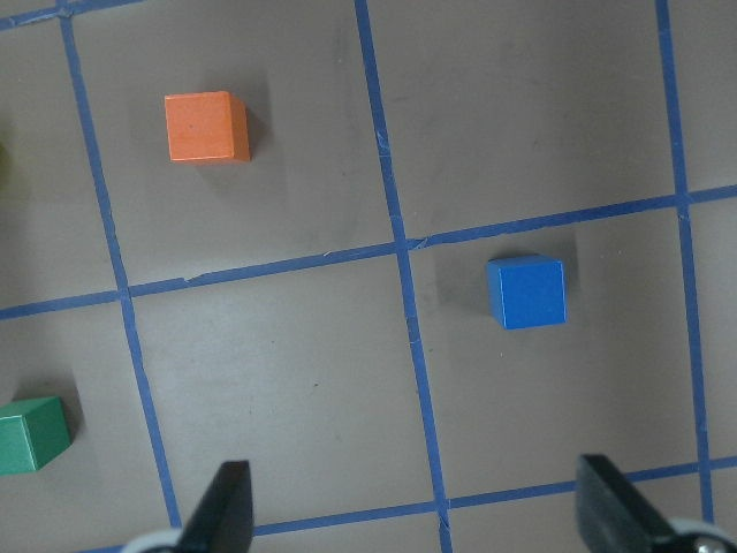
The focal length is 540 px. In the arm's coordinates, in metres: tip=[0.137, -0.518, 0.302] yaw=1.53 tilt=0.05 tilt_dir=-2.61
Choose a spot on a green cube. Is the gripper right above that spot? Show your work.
Green cube: at (35, 434)
Where the gripper would land: (395, 319)
Offset right in the image ≈ -0.303 m
Offset up in the image ≈ -0.085 m
Image right, in the arm's axes = (cos(yaw), sin(yaw)) = (cos(1.53), sin(1.53)) = (0.041, 0.999)
Image up, in the arm's axes = (-sin(yaw), cos(yaw)) = (-0.999, 0.041)
Move = offset right × image right + offset up × image up = -0.303 × (0.041, 0.999) + (-0.085) × (-0.999, 0.041) = (0.072, -0.306) m
Goal = tip + move = (0.137, -0.518) + (0.072, -0.306) = (0.209, -0.824) m
Length of the move = √(0.072² + (-0.306)²) = 0.314 m
Lined up (within 0.02 m)? 0.314 ≥ 0.02, so no
